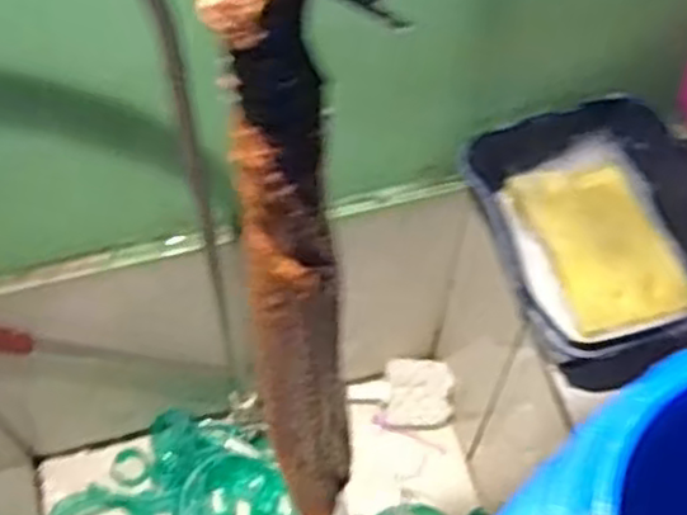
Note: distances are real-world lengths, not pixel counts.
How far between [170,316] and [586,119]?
628 millimetres

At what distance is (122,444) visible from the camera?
102.8 cm

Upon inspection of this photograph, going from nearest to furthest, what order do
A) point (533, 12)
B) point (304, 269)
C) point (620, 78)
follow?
point (304, 269)
point (533, 12)
point (620, 78)

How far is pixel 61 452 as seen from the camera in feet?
3.390

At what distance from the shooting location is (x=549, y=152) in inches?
29.48

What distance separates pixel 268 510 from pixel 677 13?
65.4 centimetres

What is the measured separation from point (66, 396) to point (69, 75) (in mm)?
464

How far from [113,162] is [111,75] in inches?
3.45

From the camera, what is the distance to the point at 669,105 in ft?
2.349

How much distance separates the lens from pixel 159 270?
1.130 metres

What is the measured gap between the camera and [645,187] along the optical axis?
2.434 feet

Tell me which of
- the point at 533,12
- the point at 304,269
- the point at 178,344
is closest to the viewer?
the point at 304,269

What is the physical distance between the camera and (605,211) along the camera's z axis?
0.715m

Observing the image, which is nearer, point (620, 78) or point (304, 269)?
point (304, 269)

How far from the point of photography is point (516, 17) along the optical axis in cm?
64.4

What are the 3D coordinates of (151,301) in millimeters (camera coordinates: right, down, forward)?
(-247, 57, 1136)

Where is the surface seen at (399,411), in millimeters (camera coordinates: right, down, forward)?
(63, 177, 1017)

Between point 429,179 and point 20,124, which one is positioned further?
point 429,179

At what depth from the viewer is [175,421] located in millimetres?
995

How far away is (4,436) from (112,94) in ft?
1.520

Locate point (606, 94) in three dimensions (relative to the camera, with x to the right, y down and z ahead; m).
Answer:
(0.208, -0.128, 0.729)

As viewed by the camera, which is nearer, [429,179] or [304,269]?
[304,269]

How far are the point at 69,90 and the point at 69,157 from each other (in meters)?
0.067
